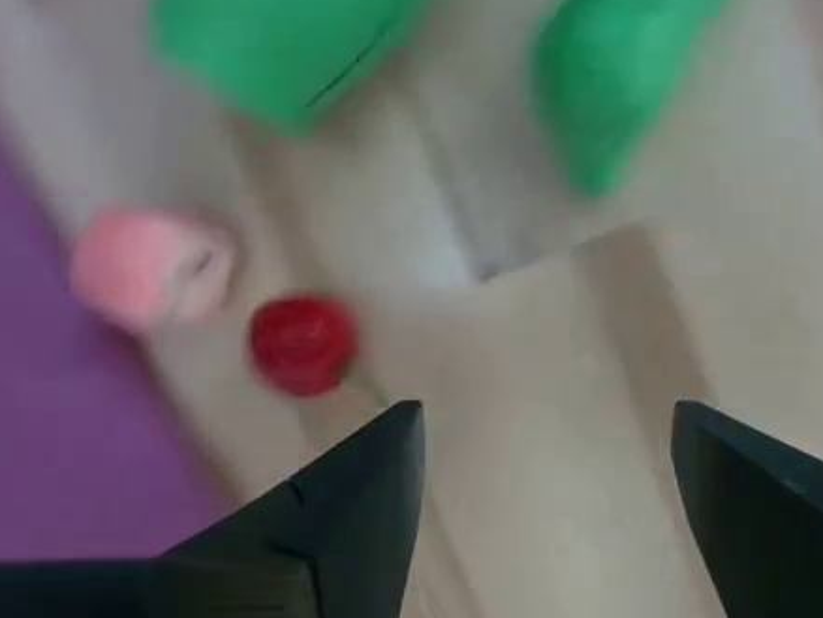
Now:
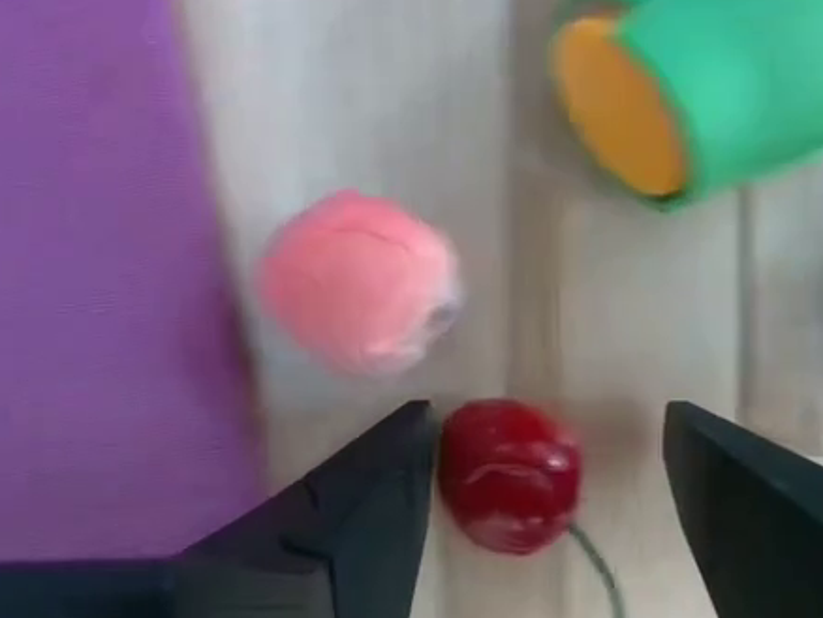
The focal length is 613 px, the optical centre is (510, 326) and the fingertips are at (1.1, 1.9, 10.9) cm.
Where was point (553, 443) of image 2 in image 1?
[315, 323]
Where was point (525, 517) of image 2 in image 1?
[301, 369]
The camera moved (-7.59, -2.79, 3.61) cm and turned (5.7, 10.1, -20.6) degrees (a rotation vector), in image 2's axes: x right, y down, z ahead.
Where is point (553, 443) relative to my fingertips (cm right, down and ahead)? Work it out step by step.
Same point in image 1: (315, 323)
Lens distortion: small
Corrected for the turn = (315, 323) rotated by (-5.7, -10.1, 20.6) degrees = (194, 291)
Shift in x = 194 - 553 = -359 px
Pixels from centre = 194 - 510 = -316 px
Depth = (focal length * move right - pixels from centre * move ahead) / shift = (613 * (-7.59) - (-316) * 3.61) / (-359) = (-4652.67 - (-1140.76)) / (-359) = -3511.91 / (-359) = 9.8 cm
Right of the camera = (x - centre x) * depth / focal length = (553 - 510) * 9.8 / 613 = 0.7 cm
Down from the camera = (y - centre y) * depth / focal length = (443 - 326) * 9.8 / 613 = 1.9 cm
Offset = (right, down, depth) - fingertips = (0.7, 1.9, 9.8) - (1.1, 1.9, 10.9) = (-0.4, 0.0, -1.1) cm
Between the fingers? yes
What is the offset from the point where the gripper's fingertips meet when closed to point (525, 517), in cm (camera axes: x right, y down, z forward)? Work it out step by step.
Same point in image 1: (301, 369)
Lens distortion: small
Corrected for the turn = (301, 369) rotated by (-5.7, -10.1, 20.6) degrees = (158, 332)
Shift in x = 158 - 525 = -367 px
Pixels from centre = 158 - 510 = -352 px
Depth = (focal length * move right - pixels from centre * move ahead) / shift = (613 * (-7.59) - (-352) * 3.61) / (-367) = (-4652.67 - (-1270.72)) / (-367) = -3381.95 / (-367) = 9.2 cm
Right of the camera = (x - centre x) * depth / focal length = (525 - 510) * 9.2 / 613 = 0.2 cm
Down from the camera = (y - centre y) * depth / focal length = (517 - 326) * 9.2 / 613 = 2.9 cm
Offset = (right, down, depth) - fingertips = (0.2, 2.9, 9.2) - (1.1, 1.9, 10.9) = (-0.9, 1.0, -1.7) cm
Between the fingers? yes
